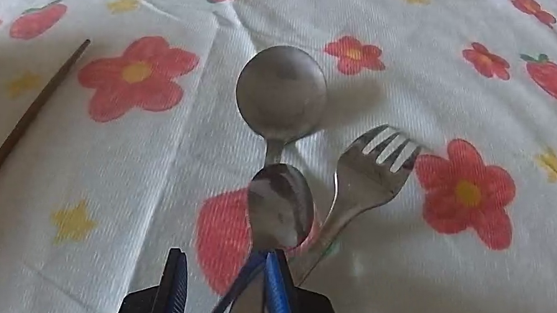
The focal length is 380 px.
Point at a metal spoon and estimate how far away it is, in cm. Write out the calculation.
Location: (282, 95)
Opposite edges: (243, 118), (325, 80)
Apparent size = √((325 - 243)² + (118 - 80)²) = 90 px
Physical size ≈ 4.2 cm
Distance from the camera = focal length × physical size / apparent size = 380 × 4.2 / 90 = 17.7 cm
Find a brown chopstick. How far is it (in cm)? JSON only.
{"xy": [26, 121], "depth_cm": 18.9}
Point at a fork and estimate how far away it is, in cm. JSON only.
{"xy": [368, 179], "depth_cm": 13.9}
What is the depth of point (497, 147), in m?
0.159
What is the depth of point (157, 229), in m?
0.149
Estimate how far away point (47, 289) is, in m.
0.136
